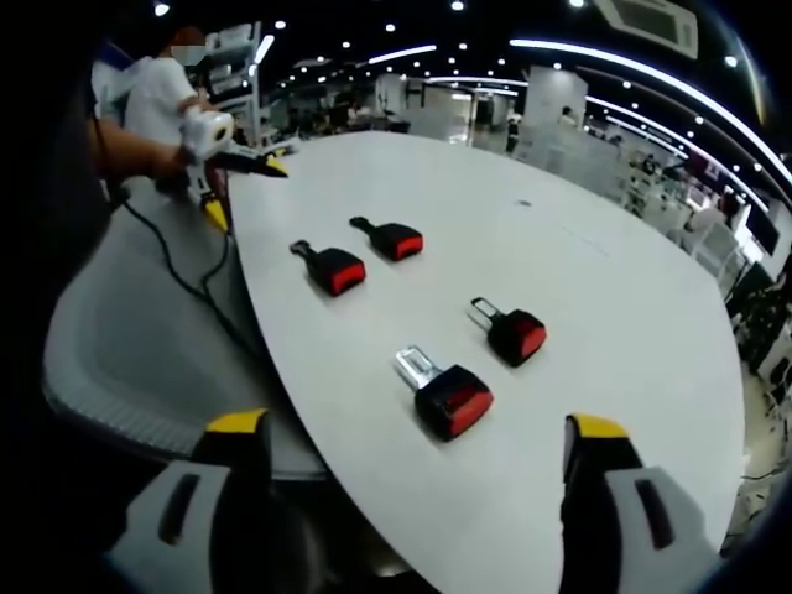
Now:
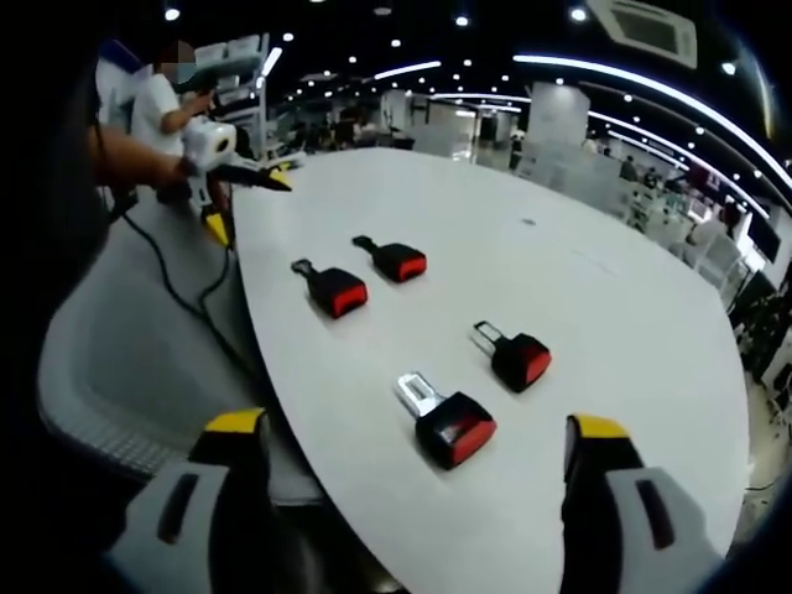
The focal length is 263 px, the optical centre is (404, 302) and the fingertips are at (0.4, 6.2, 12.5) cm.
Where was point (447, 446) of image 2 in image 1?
[445, 418]
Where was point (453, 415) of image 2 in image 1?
[451, 387]
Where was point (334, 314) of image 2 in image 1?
[333, 293]
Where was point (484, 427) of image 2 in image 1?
[481, 399]
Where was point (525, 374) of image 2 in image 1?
[521, 348]
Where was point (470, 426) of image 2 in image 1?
[468, 398]
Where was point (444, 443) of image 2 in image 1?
[443, 415]
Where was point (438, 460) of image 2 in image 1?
[437, 432]
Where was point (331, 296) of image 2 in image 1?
[329, 275]
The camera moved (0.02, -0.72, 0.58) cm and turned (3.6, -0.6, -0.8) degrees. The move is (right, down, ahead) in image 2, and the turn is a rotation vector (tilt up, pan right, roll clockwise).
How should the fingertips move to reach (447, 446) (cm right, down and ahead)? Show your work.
Match in image 1: (445, 418)
Lens distortion: too large to triangulate
Depth by eye ≈ 16.1 cm
Right of the camera ≈ 3.0 cm
Down from the camera ≈ 9.9 cm
From the fingertips = (right, down, depth) − fingertips = (3.0, 9.9, 16.1) − (0.4, 6.2, 12.5) = (2.6, 3.7, 3.6) cm
If I closed now, would that point be between the fingertips? no
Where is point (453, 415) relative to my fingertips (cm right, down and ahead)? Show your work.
Match in image 1: (451, 387)
Lens distortion: too large to triangulate
Depth by eye ≈ 17.8 cm
Right of the camera ≈ 3.6 cm
Down from the camera ≈ 8.3 cm
From the fingertips = (right, down, depth) − fingertips = (3.6, 8.3, 17.8) − (0.4, 6.2, 12.5) = (3.2, 2.1, 5.3) cm
If I closed now, would that point be between the fingertips? no
